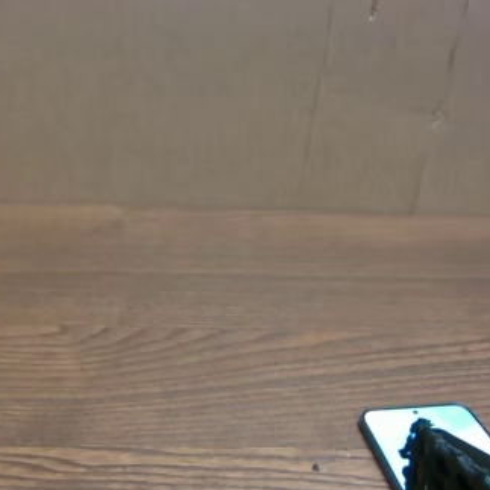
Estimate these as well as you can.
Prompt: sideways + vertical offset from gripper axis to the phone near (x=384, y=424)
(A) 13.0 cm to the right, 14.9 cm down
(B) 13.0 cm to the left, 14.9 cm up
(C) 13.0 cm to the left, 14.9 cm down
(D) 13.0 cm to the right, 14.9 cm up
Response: (A) 13.0 cm to the right, 14.9 cm down

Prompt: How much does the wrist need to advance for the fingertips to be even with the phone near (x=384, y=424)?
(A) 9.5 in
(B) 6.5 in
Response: (B) 6.5 in

